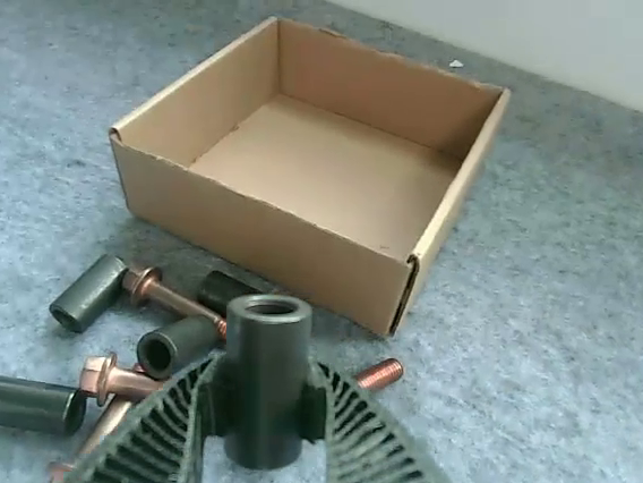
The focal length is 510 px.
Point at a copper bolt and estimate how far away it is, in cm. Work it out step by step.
Location: (143, 282)
Edge pixels: (123, 277), (218, 314)
Size in pixels = √((218 − 123)² + (314 − 277)²) = 102 px
Real size ≈ 4.5 cm
Depth = focal length × real size / size in pixels = 510 × 4.5 / 102 = 22.5 cm
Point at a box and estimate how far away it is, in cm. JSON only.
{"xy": [311, 155], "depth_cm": 31.6}
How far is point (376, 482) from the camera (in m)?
0.09
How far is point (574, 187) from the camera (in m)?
0.32
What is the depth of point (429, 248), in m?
0.20
